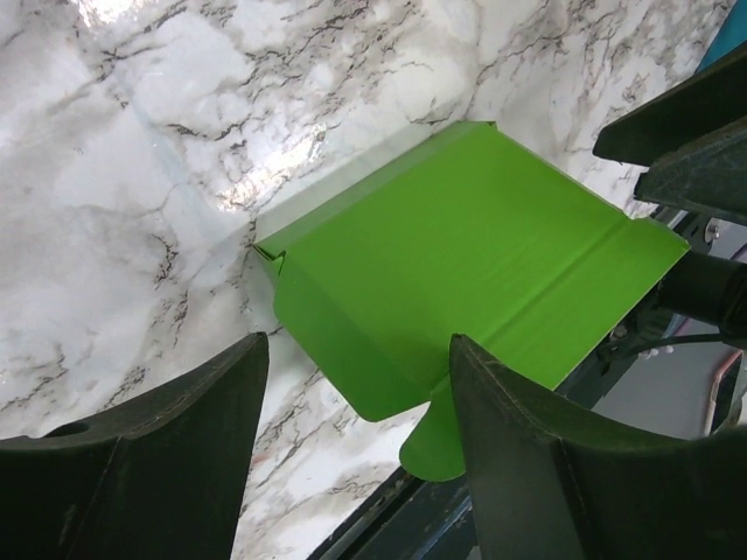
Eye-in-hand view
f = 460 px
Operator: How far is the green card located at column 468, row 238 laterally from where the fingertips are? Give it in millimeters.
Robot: right by 43 mm
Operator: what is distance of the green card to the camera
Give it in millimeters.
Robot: 182 mm
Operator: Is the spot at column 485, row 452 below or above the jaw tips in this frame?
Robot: below
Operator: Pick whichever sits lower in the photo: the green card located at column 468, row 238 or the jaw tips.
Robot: the jaw tips
